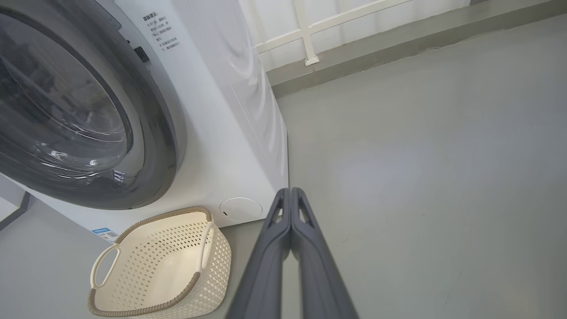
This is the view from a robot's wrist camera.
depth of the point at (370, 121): 74 centimeters
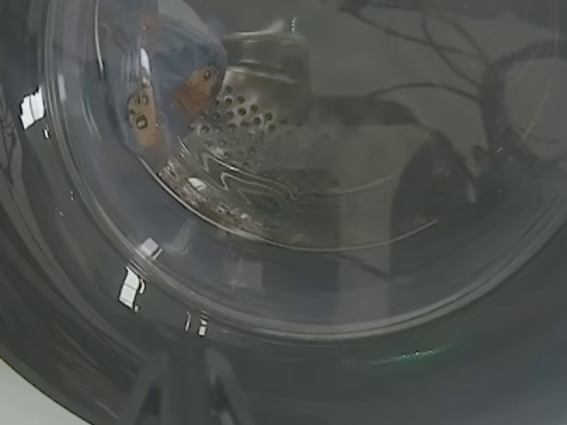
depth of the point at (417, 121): 36 centimeters
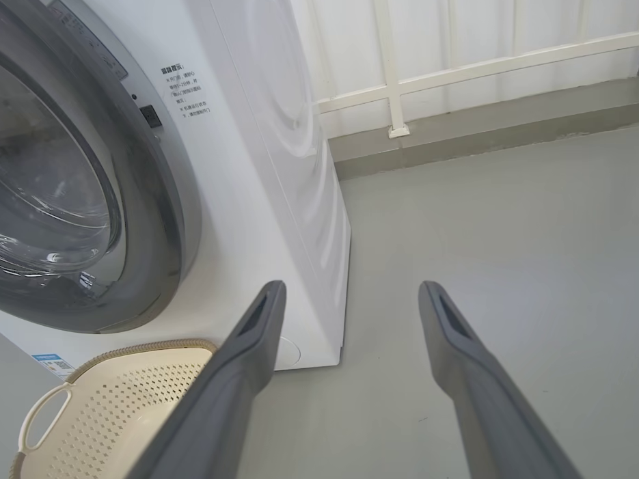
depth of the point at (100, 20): 28 centimeters
